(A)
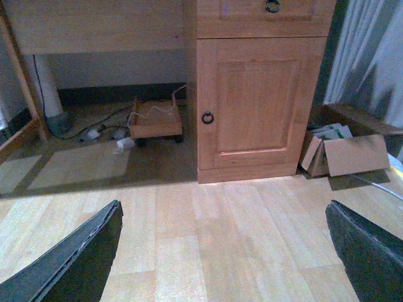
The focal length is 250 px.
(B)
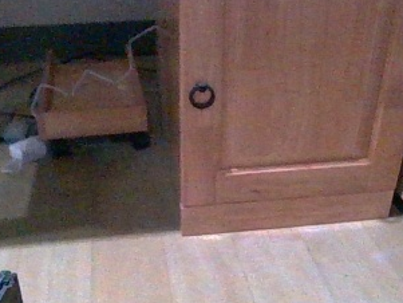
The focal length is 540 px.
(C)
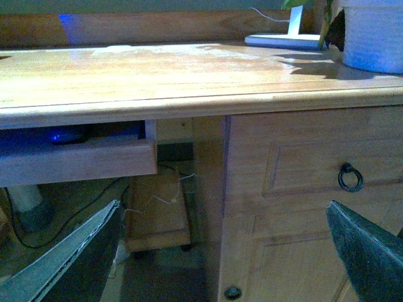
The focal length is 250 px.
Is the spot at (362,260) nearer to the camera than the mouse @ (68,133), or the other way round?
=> the spot at (362,260)
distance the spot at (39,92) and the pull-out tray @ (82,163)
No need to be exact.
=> about 5 inches
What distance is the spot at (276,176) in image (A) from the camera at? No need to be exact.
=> about 40 inches
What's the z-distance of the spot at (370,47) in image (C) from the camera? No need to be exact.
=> about 16 inches
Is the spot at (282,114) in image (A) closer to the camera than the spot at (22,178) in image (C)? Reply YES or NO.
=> NO
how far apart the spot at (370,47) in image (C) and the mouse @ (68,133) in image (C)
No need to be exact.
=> about 19 inches
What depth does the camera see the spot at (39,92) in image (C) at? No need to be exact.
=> about 14 inches
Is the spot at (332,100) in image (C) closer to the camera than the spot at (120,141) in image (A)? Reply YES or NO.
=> YES
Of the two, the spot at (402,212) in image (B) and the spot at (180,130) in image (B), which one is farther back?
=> the spot at (402,212) in image (B)
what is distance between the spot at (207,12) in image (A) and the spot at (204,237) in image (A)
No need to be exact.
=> about 26 inches
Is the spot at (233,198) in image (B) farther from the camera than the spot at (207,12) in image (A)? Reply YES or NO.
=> YES
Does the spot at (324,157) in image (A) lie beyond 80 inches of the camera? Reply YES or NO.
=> NO
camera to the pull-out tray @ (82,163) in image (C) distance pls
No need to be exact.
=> about 13 inches
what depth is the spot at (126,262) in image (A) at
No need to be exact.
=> about 28 inches
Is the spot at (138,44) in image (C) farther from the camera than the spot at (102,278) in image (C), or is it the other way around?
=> the spot at (138,44) in image (C)
